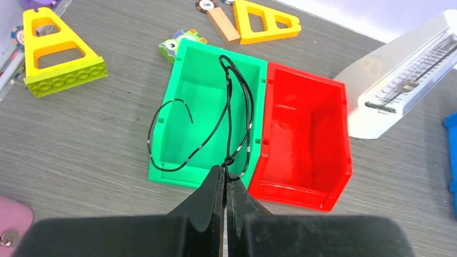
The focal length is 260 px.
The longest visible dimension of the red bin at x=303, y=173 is 18.3 cm.
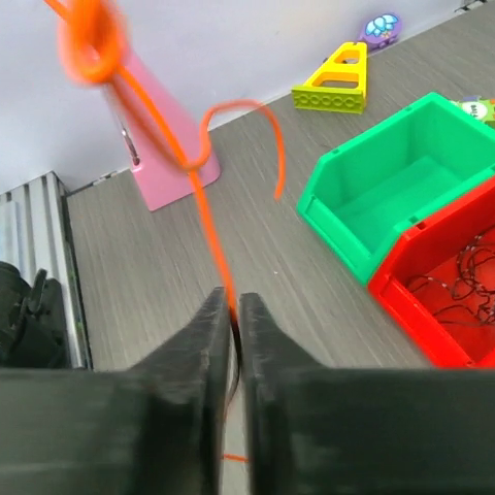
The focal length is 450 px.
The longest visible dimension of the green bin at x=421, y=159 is 18.3 cm.
